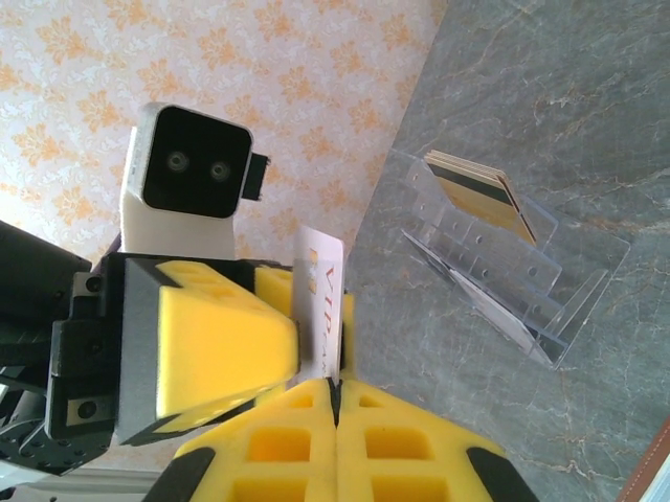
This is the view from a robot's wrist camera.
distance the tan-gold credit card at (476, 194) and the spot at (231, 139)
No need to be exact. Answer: Best guess: 16 centimeters.
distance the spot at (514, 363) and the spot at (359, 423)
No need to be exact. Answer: Best guess: 29 centimeters.
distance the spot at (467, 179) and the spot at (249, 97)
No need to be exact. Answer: Best guess: 46 centimeters.
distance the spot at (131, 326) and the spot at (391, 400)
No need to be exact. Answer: Best guess: 9 centimeters.
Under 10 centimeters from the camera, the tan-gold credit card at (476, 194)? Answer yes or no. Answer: no
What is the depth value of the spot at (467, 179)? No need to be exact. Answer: The spot at (467, 179) sits about 26 centimeters away.
